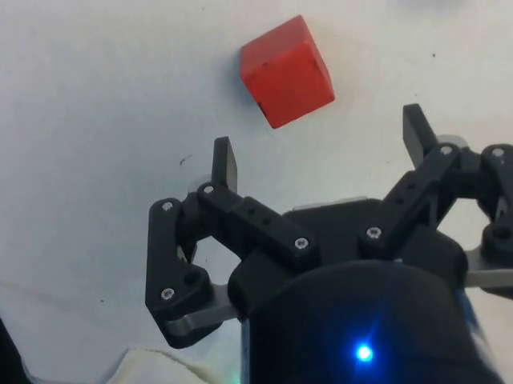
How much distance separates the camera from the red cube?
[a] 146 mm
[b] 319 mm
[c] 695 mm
[b]
